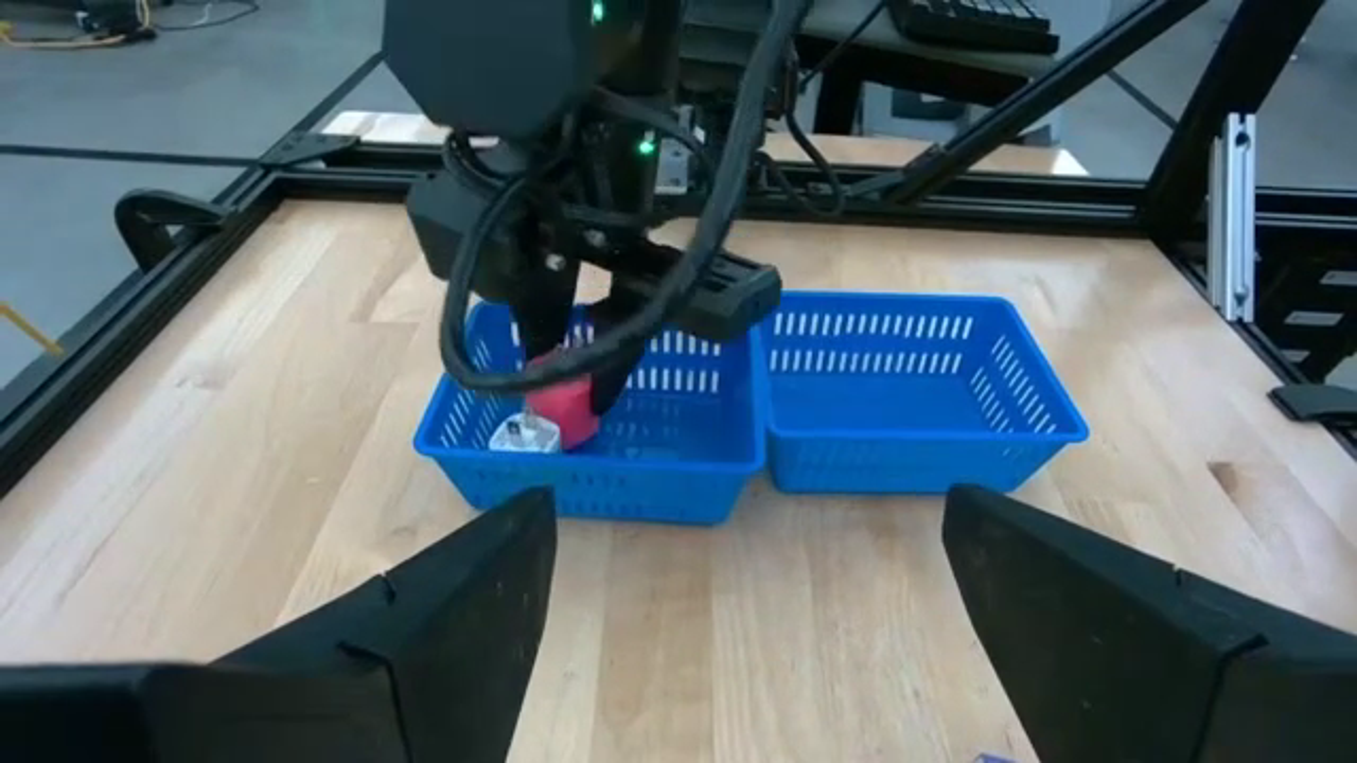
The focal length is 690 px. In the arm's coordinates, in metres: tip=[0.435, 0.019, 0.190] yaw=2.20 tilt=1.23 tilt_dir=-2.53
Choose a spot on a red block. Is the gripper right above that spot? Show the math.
Red block: pixel (565, 407)
Going straight down, the gripper lands: below the image
Offset right in the image ≈ -0.062 m
Offset up in the image ≈ 0.180 m
Image right, in the arm's axes = (cos(yaw), sin(yaw)) = (cos(2.20), sin(2.20)) = (-0.589, 0.808)
Image up, in the arm's axes = (-sin(yaw), cos(yaw)) = (-0.808, -0.589)
Move = offset right × image right + offset up × image up = -0.062 × (-0.589, 0.808) + 0.180 × (-0.808, -0.589) = (-0.109, -0.156) m
New position = tip + move = (0.435, 0.019) + (-0.109, -0.156) = (0.326, -0.137) m
Distance to move = √((-0.109)² + (-0.156)²) = 0.190 m
Lined up (within 0.02 m)? 0.190 ≥ 0.02, so no
